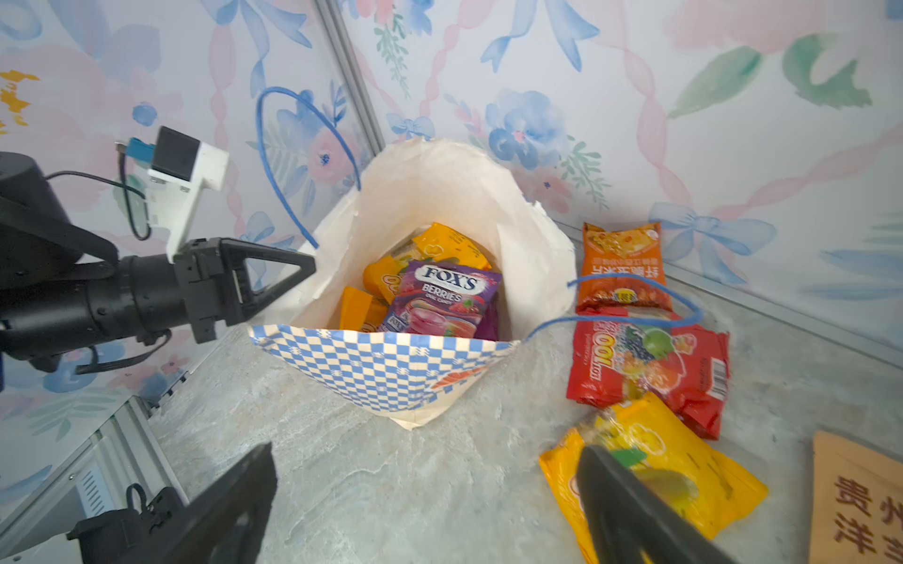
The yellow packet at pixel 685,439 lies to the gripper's right.
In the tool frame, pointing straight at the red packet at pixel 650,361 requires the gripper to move down.
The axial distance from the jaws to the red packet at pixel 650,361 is 26.3 centimeters.
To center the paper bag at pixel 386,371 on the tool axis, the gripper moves 4.9 centimeters left and 13.1 centimeters down.
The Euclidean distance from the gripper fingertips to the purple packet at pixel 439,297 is 33.3 centimeters.
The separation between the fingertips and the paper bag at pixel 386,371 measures 23.4 centimeters.
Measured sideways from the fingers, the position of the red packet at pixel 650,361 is 28.0 centimeters right.
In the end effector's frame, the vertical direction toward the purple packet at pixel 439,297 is down.
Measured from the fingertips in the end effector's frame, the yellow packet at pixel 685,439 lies 27.9 centimeters right, 21.3 centimeters down and 18.1 centimeters forward.
